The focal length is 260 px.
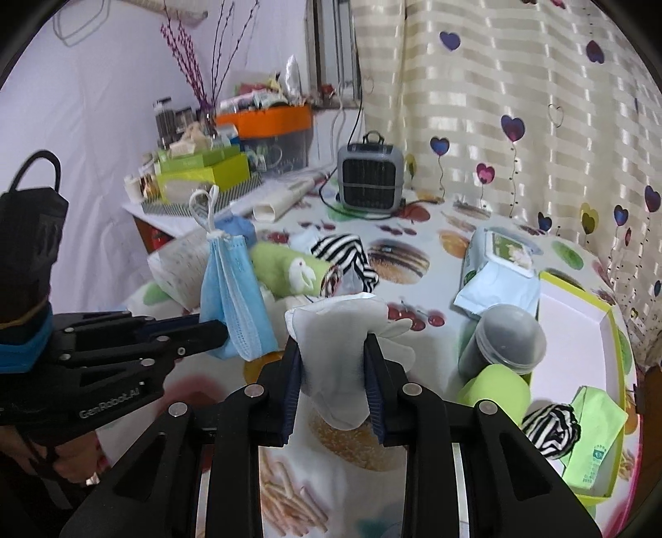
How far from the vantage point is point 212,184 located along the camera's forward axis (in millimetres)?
534

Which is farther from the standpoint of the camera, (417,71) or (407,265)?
(417,71)

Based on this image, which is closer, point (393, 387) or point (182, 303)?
point (393, 387)

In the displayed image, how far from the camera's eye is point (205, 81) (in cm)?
65.9

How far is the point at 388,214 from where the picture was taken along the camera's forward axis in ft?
1.544

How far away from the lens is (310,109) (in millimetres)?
645

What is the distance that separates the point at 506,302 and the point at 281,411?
246mm

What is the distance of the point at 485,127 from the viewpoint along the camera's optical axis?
1.393ft

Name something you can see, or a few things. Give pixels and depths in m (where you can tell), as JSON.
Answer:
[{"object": "white sock", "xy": [346, 344], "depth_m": 0.115}, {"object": "green-rimmed box", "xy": [579, 315]}, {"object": "striped sock", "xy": [348, 257], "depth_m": 0.267}, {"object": "green roll", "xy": [497, 389], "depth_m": 0.130}, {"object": "dark lidded cup", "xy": [505, 339], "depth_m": 0.165}]

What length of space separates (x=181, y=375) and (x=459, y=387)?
0.271 meters

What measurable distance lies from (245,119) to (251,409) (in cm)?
73.4

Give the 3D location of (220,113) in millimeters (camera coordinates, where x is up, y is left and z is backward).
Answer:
(510, 337, -617)

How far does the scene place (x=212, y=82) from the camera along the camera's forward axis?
65.5cm

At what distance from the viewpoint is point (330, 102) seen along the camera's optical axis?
2.094 feet

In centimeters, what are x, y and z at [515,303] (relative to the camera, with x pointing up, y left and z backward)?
(-2.7, -19.2, -21.1)

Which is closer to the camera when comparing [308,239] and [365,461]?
[365,461]

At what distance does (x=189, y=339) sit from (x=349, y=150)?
389 millimetres

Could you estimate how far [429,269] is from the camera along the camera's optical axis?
331 mm
